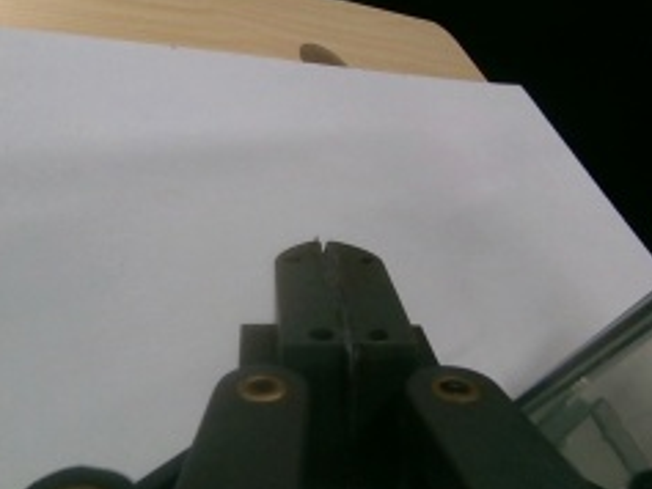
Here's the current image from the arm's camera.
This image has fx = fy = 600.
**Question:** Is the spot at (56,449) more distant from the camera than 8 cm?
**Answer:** yep

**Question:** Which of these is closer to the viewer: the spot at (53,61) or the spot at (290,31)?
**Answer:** spot at (53,61)

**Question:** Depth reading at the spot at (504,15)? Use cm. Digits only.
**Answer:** 101.9

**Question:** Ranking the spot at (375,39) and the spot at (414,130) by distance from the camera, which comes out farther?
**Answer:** spot at (375,39)

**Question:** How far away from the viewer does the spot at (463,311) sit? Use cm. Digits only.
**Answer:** 30.5

